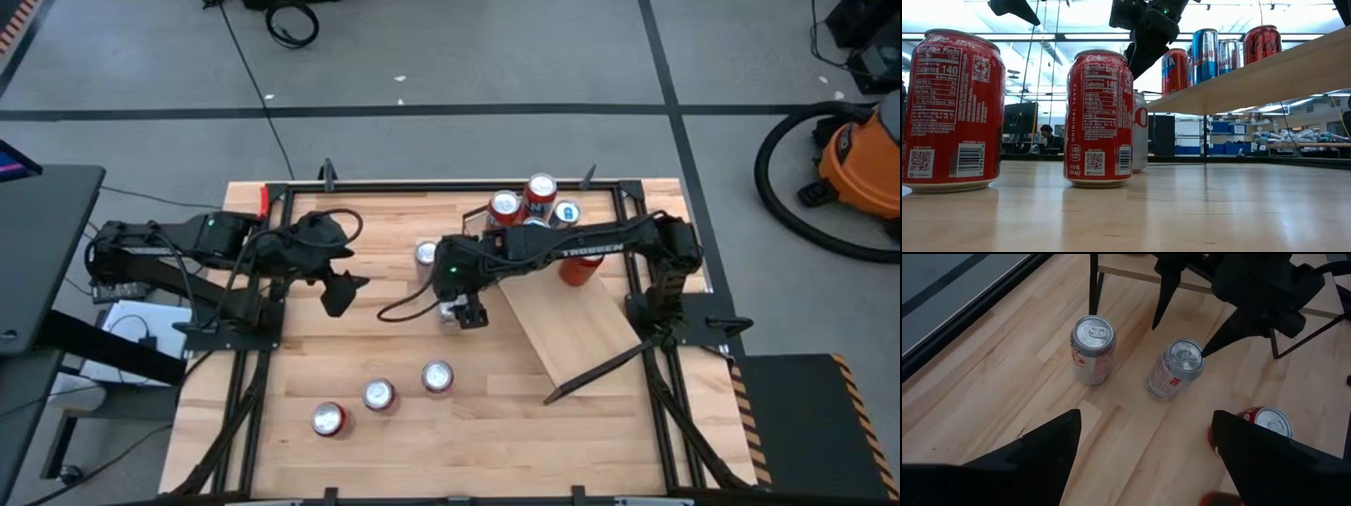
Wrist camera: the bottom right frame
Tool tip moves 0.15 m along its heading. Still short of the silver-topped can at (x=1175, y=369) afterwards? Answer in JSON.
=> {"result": true}
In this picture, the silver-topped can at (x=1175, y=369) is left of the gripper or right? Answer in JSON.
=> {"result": "right"}
